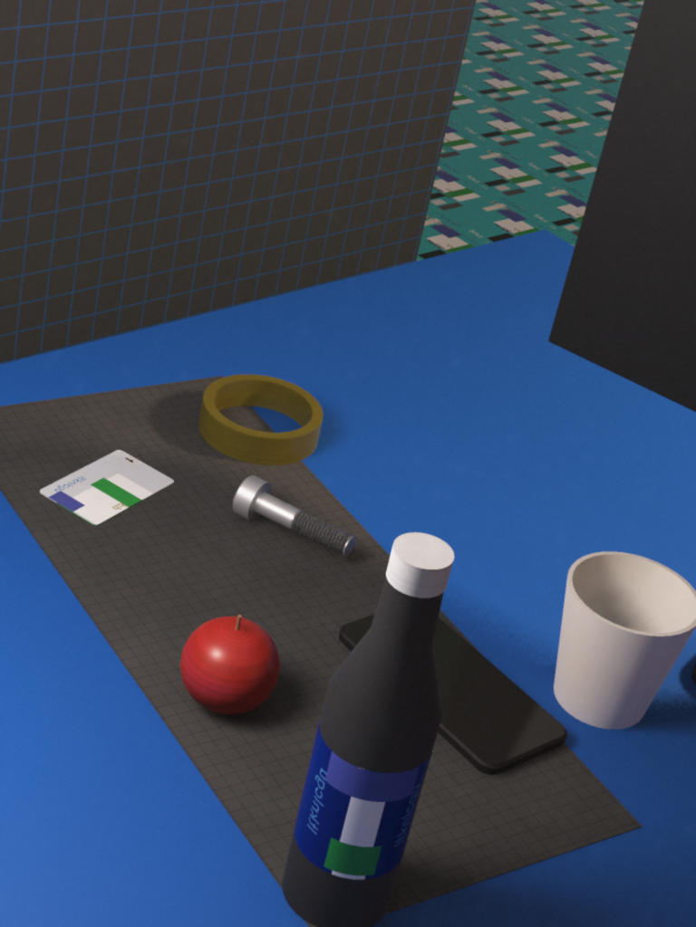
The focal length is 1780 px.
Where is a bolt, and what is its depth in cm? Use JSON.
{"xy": [286, 515], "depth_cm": 123.8}
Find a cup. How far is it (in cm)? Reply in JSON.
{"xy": [613, 655], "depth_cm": 109.8}
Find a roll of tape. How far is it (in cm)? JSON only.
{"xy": [255, 440], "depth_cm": 131.2}
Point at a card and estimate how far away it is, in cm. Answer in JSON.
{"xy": [106, 487], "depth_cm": 125.9}
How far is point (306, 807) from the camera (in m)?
0.93
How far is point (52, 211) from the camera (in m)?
1.56
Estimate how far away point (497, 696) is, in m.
1.13
